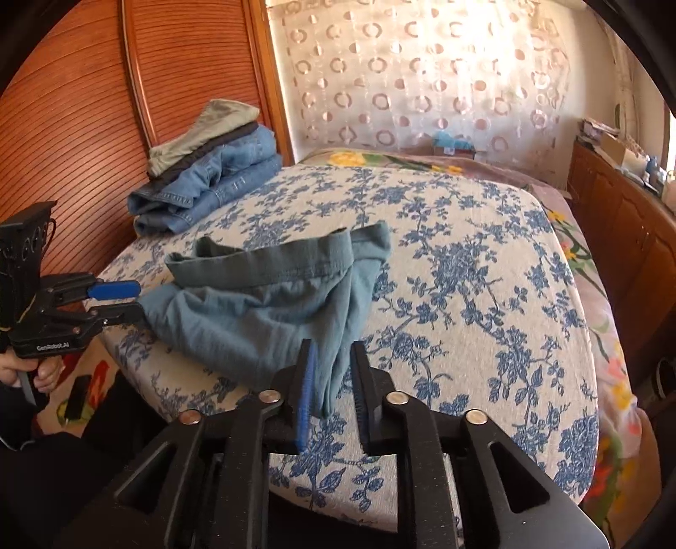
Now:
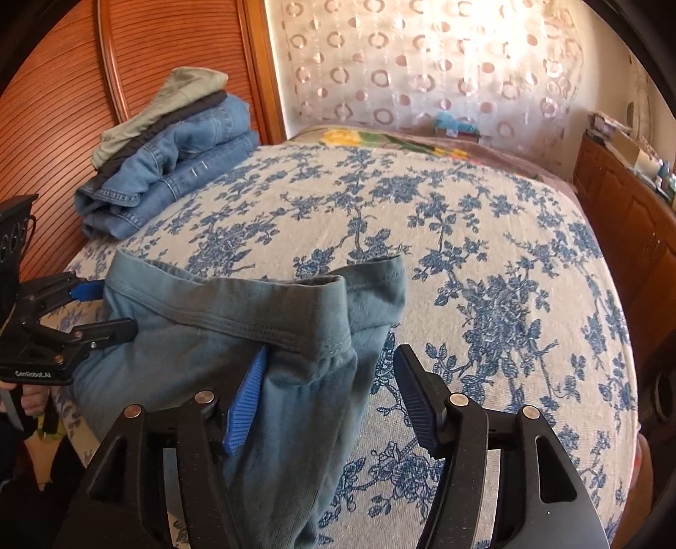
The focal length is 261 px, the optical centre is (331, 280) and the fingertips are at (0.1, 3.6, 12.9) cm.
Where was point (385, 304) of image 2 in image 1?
[378, 249]
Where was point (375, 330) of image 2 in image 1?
[371, 261]
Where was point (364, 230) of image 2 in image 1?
[367, 221]
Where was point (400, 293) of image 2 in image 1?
[387, 242]
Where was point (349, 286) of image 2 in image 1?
[359, 238]
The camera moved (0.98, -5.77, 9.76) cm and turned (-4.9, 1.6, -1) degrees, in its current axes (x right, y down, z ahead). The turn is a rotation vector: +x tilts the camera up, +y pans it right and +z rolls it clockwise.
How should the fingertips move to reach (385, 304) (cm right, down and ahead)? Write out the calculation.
In image 1: (378, 249)
Lens distortion: small
With the camera's turn undone = (378, 249) rotated by (4.9, -1.6, 1) degrees = (372, 227)
Shift in y = 227 − 304 = -77 px
Pixels from centre = 227 − 280 = -53 px
Depth = (focal length × move down − pixels from centre × move ahead) ÷ shift = (261 × (-5.77) − (-53) × 9.76) ÷ (-77) = (-1505.97 − (-517.28)) ÷ (-77) = -988.69 ÷ (-77) = 12.8 cm
Right of the camera = (x − centre x) × depth ÷ focal length = (385 − 331) × 12.8 ÷ 261 = 2.6 cm
Down from the camera = (y − centre y) × depth ÷ focal length = (304 − 280) × 12.8 ÷ 261 = 1.2 cm
From the fingertips = (right, down, depth) − fingertips = (2.6, 1.2, 12.8) − (0.1, 3.6, 12.9) = (2.5, -2.4, -0.1) cm
If I closed now, would that point be between the fingertips? no
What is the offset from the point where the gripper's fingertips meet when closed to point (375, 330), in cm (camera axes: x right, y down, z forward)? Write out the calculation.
In image 1: (371, 261)
Lens distortion: small
With the camera's turn undone = (371, 261) rotated by (4.9, -1.6, 1) degrees = (364, 239)
Shift in y = 239 − 330 = -91 px
Pixels from centre = 239 − 280 = -41 px
Depth = (focal length × move down − pixels from centre × move ahead) ÷ shift = (261 × (-5.77) − (-41) × 9.76) ÷ (-91) = (-1505.97 − (-400.16)) ÷ (-91) = -1105.81 ÷ (-91) = 12.2 cm
Right of the camera = (x − centre x) × depth ÷ focal length = (375 − 331) × 12.2 ÷ 261 = 2.1 cm
Down from the camera = (y − centre y) × depth ÷ focal length = (330 − 280) × 12.2 ÷ 261 = 2.3 cm
From the fingertips = (right, down, depth) − fingertips = (2.1, 2.3, 12.2) − (0.1, 3.6, 12.9) = (2.0, -1.3, -0.7) cm
If I closed now, would that point be between the fingertips? maybe
